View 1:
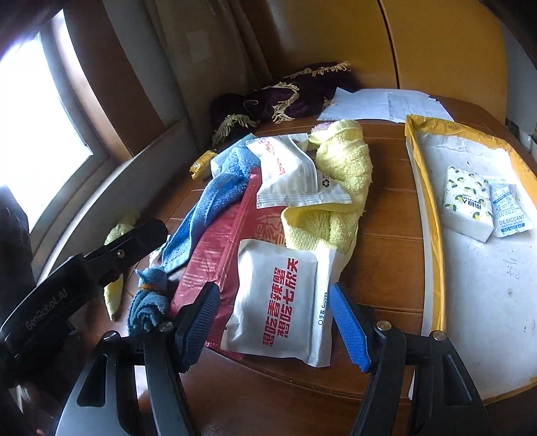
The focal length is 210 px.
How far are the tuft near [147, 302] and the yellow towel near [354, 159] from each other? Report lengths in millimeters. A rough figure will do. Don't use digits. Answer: two hundred twenty-one millimetres
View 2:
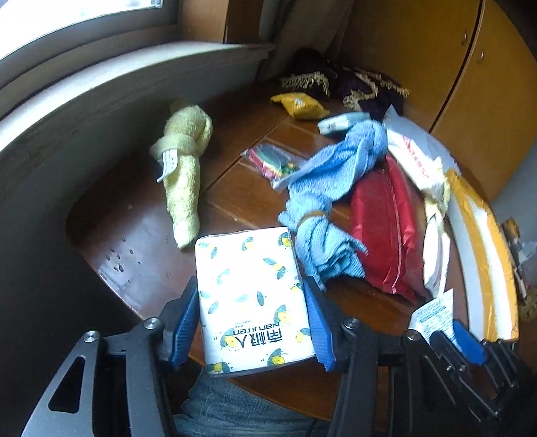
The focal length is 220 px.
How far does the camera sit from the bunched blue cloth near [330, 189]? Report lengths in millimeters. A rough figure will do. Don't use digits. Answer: two hundred nine millimetres
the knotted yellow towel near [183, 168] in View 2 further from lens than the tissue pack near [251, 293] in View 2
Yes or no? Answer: yes
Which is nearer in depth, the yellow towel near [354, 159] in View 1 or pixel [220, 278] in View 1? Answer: pixel [220, 278] in View 1
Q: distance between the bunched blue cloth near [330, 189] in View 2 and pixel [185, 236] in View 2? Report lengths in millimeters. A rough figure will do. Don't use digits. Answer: one hundred forty-one millimetres
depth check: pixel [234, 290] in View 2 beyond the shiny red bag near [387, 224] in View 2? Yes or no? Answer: no
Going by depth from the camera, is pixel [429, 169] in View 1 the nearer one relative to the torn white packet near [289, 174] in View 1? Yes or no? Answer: no
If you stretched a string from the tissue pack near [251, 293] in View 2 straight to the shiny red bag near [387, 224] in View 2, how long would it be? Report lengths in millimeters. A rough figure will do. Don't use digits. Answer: one hundred forty-four millimetres
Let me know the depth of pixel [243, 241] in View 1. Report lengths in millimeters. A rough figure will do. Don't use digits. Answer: one hundred thirty-four millimetres
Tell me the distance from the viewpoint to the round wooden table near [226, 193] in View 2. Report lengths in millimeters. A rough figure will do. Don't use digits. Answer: one hundred eighty-five millimetres
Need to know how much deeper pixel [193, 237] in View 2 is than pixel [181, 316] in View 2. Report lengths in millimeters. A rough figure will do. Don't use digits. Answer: sixty-six millimetres
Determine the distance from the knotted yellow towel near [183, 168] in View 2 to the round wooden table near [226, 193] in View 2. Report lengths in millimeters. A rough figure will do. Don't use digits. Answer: forty-three millimetres
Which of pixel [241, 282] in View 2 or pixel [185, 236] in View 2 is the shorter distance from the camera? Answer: pixel [241, 282] in View 2
